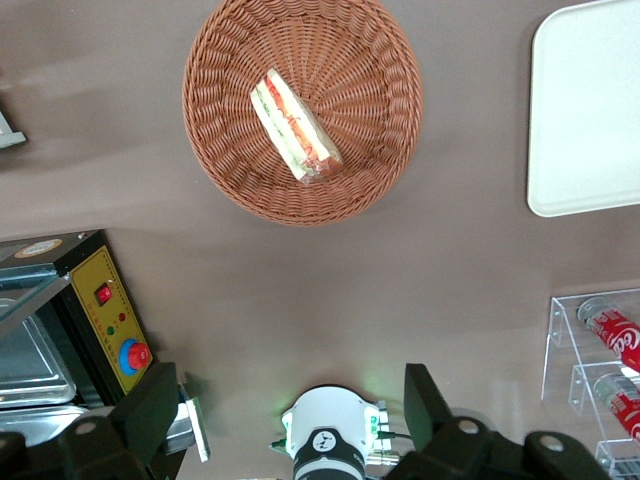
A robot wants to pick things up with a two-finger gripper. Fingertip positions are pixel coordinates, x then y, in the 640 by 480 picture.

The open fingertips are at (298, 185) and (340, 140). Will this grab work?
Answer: Yes

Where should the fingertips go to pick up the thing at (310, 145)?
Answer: [[271, 167], [339, 133]]

